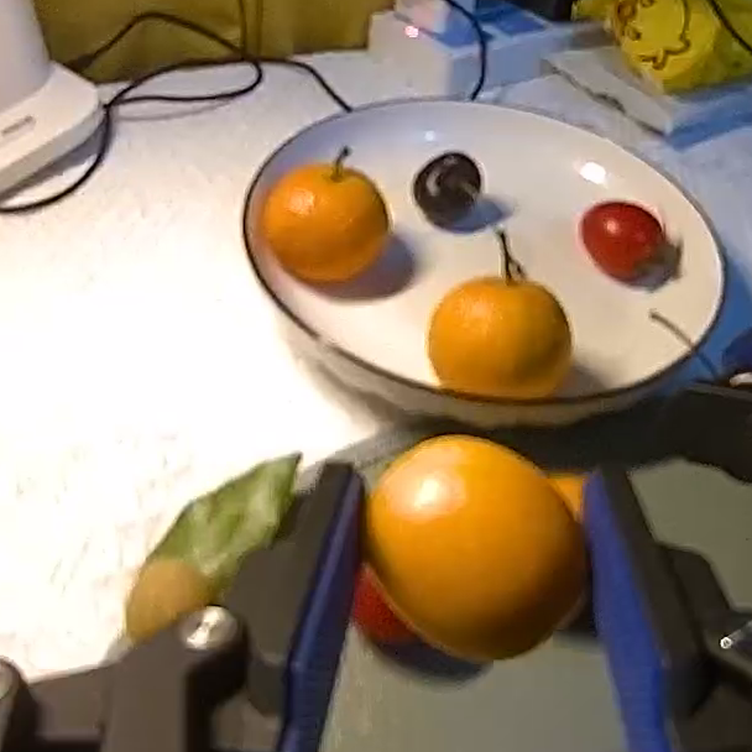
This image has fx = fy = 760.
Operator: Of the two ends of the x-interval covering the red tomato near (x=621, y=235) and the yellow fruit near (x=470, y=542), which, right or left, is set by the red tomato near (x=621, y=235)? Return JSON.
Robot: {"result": "right"}
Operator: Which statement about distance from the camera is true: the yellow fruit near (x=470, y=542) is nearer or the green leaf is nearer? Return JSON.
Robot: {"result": "the yellow fruit is nearer"}
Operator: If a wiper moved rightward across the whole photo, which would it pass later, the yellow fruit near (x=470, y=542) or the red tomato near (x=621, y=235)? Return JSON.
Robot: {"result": "the red tomato"}
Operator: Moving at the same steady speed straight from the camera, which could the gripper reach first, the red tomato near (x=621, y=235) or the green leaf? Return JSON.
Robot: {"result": "the green leaf"}
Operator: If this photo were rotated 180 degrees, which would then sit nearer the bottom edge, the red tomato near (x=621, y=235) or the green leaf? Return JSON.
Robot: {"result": "the red tomato"}
